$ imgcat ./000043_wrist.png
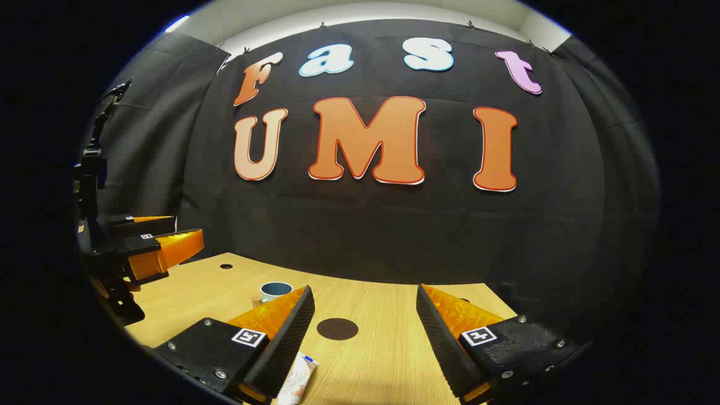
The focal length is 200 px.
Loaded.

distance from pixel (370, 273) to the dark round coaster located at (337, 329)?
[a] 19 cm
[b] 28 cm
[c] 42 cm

[b] 28 cm

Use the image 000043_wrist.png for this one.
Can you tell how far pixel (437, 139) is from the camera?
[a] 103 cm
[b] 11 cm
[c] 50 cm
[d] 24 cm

[c] 50 cm

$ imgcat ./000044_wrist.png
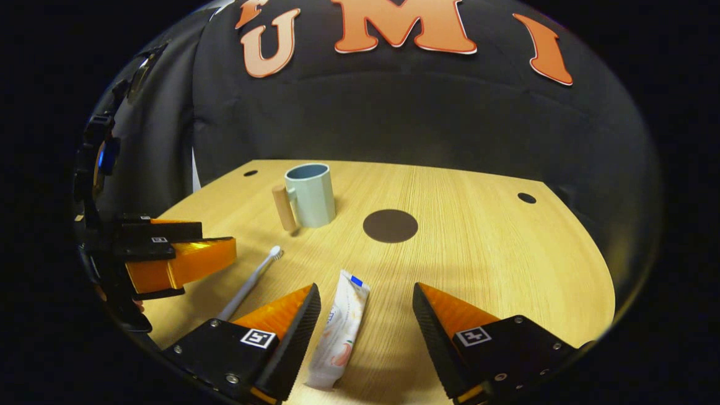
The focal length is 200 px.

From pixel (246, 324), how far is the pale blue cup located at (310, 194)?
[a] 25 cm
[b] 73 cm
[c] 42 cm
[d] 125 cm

[a] 25 cm

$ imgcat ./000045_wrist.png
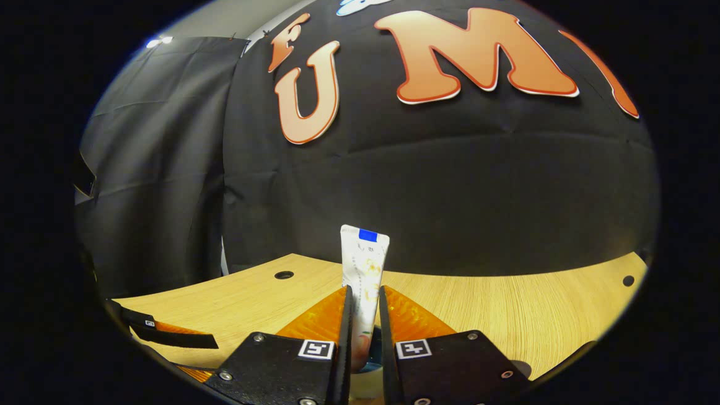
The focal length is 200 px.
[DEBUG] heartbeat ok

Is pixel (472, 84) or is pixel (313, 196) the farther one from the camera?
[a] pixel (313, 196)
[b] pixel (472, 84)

[a] pixel (313, 196)

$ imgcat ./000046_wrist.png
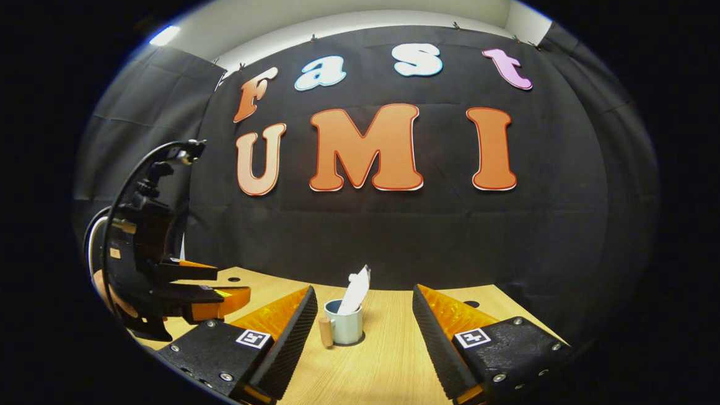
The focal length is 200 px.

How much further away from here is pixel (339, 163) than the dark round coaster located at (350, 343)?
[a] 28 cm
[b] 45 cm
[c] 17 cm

[a] 28 cm

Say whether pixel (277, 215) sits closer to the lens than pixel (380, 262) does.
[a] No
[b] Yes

[a] No

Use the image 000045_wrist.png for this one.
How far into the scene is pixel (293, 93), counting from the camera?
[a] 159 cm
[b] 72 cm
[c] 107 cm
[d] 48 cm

[d] 48 cm

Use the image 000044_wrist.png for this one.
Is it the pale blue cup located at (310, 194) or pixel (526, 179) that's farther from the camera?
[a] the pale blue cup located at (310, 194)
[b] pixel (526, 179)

[b] pixel (526, 179)

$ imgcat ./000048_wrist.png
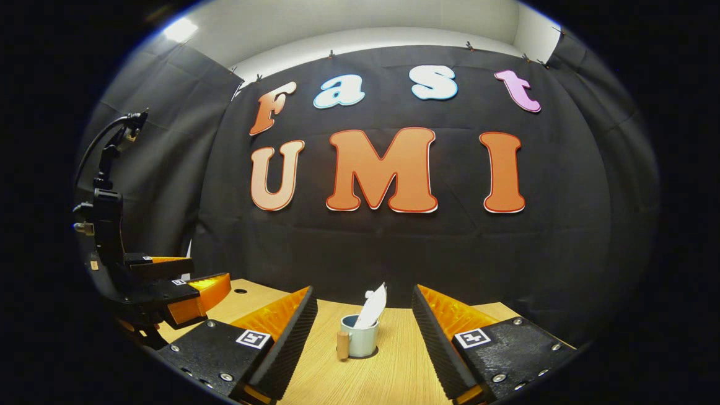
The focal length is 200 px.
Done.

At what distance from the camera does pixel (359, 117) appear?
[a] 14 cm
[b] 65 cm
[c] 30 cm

[b] 65 cm

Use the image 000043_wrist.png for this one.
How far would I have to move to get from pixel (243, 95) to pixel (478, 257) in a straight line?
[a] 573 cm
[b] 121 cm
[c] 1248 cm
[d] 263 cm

[b] 121 cm

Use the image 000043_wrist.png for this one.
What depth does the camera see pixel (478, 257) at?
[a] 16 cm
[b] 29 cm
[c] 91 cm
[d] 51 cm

[d] 51 cm

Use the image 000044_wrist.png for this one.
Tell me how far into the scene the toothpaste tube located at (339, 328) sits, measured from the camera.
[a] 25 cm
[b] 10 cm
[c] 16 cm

[c] 16 cm

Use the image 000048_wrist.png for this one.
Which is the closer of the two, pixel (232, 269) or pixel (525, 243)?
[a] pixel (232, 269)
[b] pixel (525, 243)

[b] pixel (525, 243)

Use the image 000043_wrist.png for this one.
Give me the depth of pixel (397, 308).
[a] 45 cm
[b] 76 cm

[a] 45 cm

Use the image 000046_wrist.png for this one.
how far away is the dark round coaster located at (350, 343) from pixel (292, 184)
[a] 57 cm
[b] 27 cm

[a] 57 cm

